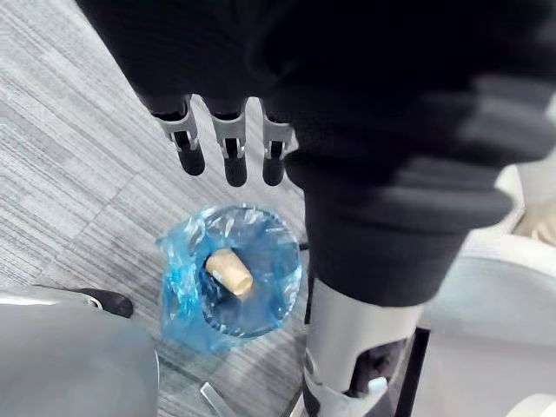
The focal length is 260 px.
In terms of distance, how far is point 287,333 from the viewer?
689 mm

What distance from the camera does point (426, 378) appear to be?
0.933 meters

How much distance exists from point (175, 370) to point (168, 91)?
0.611 m

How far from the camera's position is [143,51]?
0.223 ft

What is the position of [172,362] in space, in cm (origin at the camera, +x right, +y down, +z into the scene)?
(-23.2, 30.0, 54.2)

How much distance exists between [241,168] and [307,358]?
129 mm

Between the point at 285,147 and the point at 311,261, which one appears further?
the point at 285,147

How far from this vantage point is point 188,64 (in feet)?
0.230

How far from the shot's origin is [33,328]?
136mm

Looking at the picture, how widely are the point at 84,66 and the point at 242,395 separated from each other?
2.592 ft

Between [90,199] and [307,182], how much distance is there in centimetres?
58.9

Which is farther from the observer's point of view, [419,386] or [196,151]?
[419,386]

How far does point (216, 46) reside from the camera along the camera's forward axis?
62 mm

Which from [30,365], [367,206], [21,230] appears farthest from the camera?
[21,230]

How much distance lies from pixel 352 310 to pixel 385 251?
0.021 meters

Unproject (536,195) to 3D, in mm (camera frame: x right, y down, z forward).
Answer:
(674, -59, 702)

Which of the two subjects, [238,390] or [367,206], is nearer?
[367,206]

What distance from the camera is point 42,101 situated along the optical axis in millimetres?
496

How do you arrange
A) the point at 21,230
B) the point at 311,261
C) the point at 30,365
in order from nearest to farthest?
the point at 311,261 < the point at 30,365 < the point at 21,230

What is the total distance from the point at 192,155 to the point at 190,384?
566mm

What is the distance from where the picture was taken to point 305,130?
2.43 inches

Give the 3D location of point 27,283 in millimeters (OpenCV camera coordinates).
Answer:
(-443, 115, 448)

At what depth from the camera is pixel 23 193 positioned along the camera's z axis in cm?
46.4
